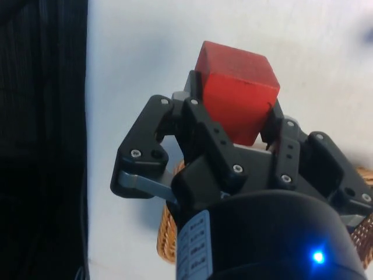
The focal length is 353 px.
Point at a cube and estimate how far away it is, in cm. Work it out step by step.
Pixel: (236, 97)
Endpoints: (202, 86), (272, 106)
Span in pixels = sqrt((272 - 202)^2 + (106 - 86)^2) = 73 px
Actual span ≈ 4.4 cm
Depth = focal length * actual span / span in pixels = 353 * 4.4 / 73 = 21.3 cm
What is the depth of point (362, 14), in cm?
34.1
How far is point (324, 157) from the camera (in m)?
0.182
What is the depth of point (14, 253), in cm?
126.9
